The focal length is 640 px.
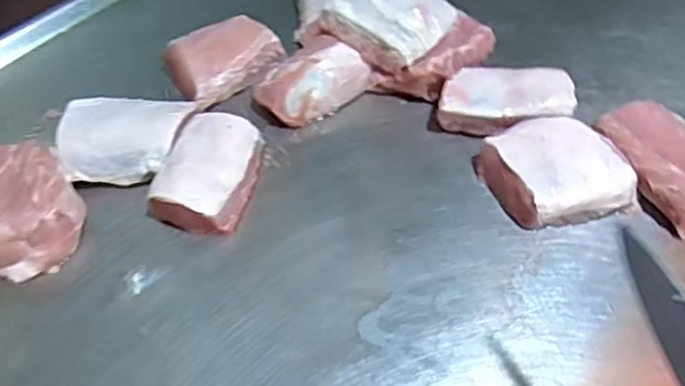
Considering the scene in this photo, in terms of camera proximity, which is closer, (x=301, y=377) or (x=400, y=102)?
(x=301, y=377)

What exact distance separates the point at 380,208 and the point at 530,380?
268 mm

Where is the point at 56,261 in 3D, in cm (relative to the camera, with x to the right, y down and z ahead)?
(-35.6, 8.6, 79.9)

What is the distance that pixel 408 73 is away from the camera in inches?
35.31

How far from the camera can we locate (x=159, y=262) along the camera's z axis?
79.5 centimetres

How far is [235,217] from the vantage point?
0.81 m

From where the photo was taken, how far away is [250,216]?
812 mm

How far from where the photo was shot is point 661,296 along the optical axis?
1.502ft

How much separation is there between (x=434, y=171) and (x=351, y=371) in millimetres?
290

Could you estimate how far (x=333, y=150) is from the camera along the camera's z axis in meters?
0.90

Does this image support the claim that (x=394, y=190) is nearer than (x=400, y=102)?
Yes

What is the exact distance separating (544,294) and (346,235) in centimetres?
23.8

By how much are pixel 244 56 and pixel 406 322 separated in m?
0.49

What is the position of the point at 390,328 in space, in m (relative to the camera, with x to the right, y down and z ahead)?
(0.053, 0.148, 0.702)

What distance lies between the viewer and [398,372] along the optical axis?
2.203 ft

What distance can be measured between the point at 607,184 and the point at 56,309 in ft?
2.20

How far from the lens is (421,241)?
2.550 ft

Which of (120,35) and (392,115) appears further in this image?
(120,35)

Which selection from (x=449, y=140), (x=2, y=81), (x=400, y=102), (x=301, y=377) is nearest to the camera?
(x=301, y=377)

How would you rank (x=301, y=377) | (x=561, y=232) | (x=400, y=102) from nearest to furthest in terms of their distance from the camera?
(x=301, y=377)
(x=561, y=232)
(x=400, y=102)

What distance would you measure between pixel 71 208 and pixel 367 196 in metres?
0.37

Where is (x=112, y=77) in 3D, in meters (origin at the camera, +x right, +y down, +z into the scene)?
(-0.439, -0.220, 1.228)

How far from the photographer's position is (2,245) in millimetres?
763
